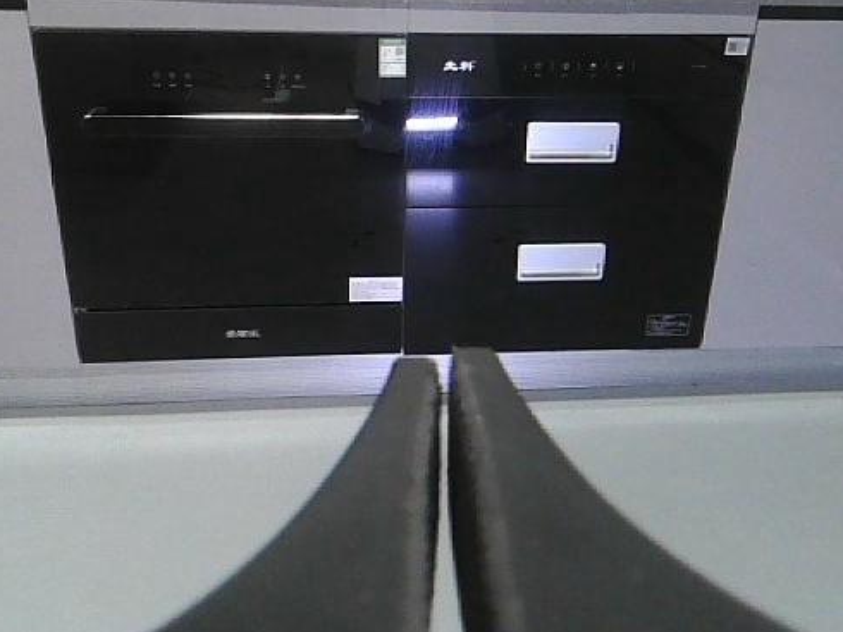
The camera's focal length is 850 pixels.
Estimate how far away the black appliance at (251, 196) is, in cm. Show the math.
True span ~ 58.1 cm
Endpoints: (57, 196), (403, 196)
Span in pixels = 403 - 57 = 346 px
Depth = focal length * true span / span in pixels = 850 * 58.1 / 346 = 142.7 cm
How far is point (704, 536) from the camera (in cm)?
136.3
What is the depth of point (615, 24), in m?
1.428
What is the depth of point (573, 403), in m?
1.683
